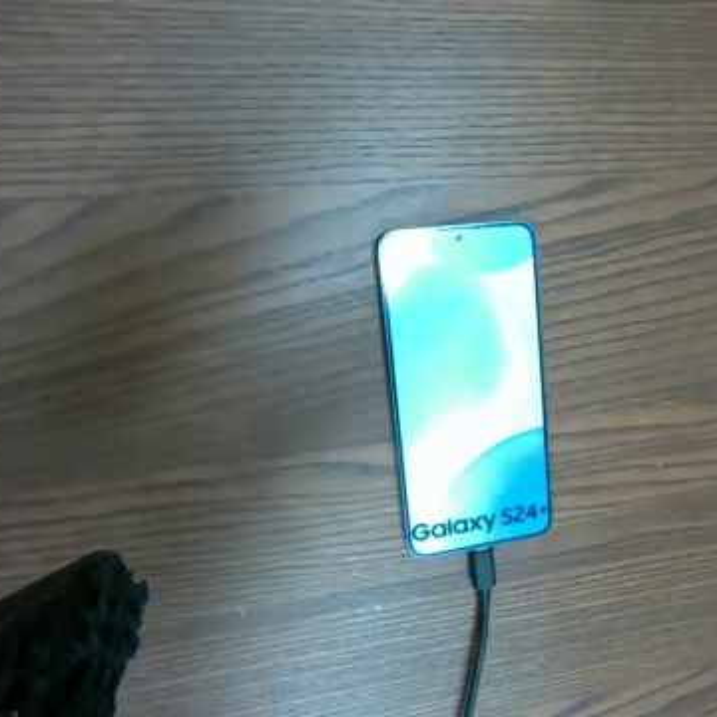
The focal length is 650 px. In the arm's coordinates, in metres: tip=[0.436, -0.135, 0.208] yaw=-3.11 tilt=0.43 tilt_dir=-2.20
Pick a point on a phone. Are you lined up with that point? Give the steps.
Phone: pixel (455, 269)
Going straight down, the gripper lands at: (323, 376)
Error right in the image ≈ 0.060 m
Error up in the image ≈ 0.049 m
Image right, in the arm's axes = (cos(yaw), sin(yaw)) = (cos(-3.11), sin(-3.11)) = (-1.000, -0.032)
Image up, in the arm's axes = (-sin(yaw), cos(yaw)) = (0.032, -1.000)
Move = error right · image right + error up · image up = 0.060 · (-1.000, -0.032) + 0.049 · (0.032, -1.000) = (-0.058, -0.051) m
Target = tip + move = (0.436, -0.135) + (-0.058, -0.051) = (0.378, -0.186) m
Distance to move = √((-0.058)² + (-0.051)²) = 0.077 m
Lined up (within 0.02 m)? 0.077 ≥ 0.02, so no
